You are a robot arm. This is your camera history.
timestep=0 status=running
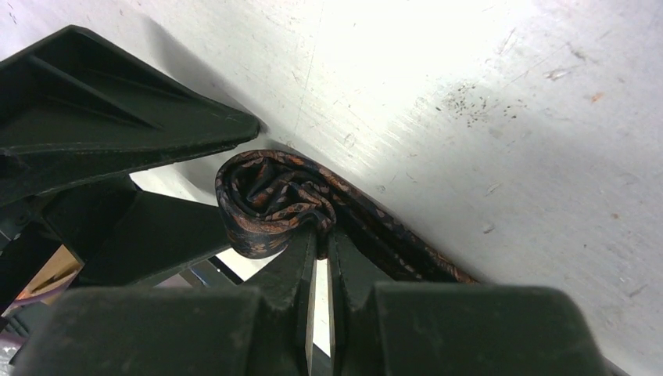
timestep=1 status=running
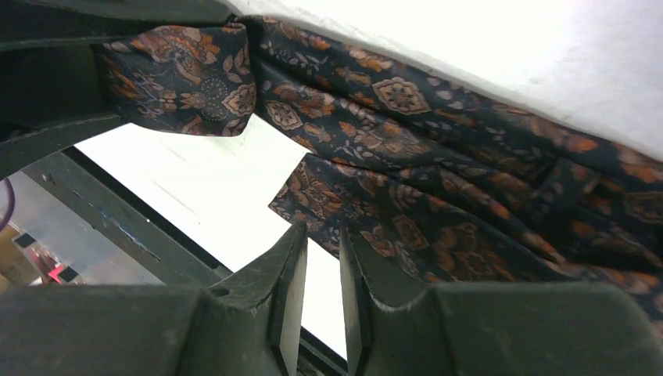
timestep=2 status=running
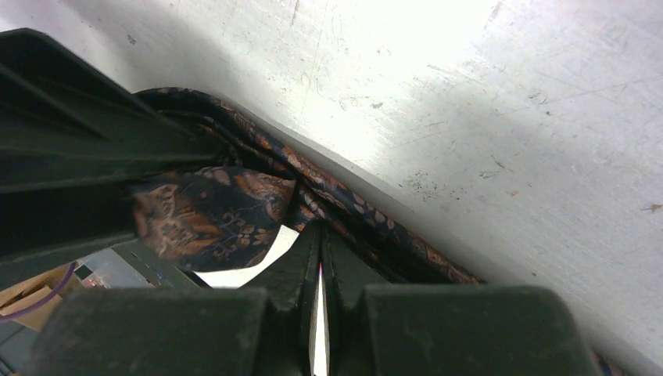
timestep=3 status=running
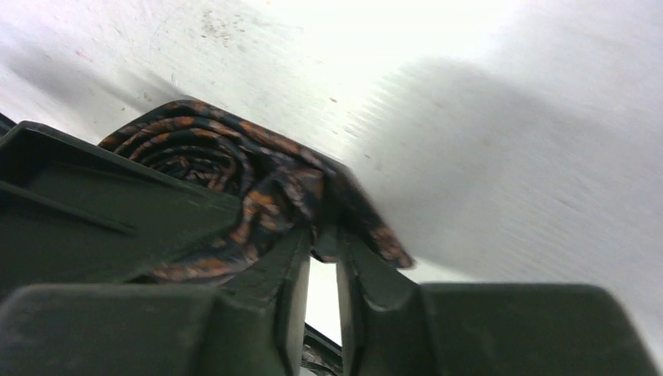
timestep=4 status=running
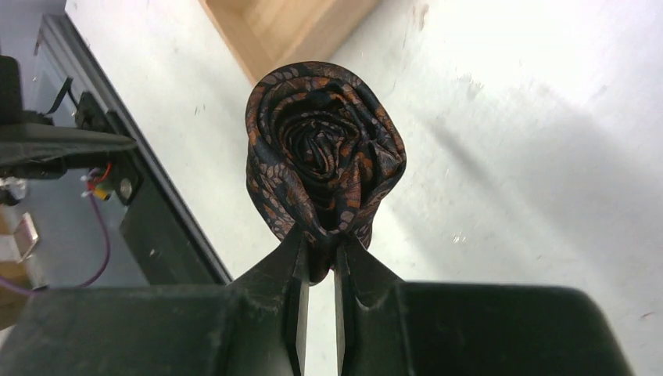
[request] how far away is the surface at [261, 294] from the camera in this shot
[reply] 74 millimetres
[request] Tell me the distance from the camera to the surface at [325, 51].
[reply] 297 millimetres
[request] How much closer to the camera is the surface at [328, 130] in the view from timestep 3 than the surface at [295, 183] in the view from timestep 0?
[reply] 25 millimetres
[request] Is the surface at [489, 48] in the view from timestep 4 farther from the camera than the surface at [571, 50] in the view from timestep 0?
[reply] yes
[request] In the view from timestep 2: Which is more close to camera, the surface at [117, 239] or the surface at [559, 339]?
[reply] the surface at [559, 339]
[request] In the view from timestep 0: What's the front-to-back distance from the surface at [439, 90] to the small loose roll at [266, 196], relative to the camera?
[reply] 46 millimetres
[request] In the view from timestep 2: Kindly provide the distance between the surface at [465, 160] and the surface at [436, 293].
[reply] 72 millimetres
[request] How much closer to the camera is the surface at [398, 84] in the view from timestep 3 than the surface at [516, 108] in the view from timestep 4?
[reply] 149 millimetres
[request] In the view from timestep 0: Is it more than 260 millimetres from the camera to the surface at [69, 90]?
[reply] no
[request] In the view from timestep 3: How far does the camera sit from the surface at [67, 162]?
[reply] 124 millimetres
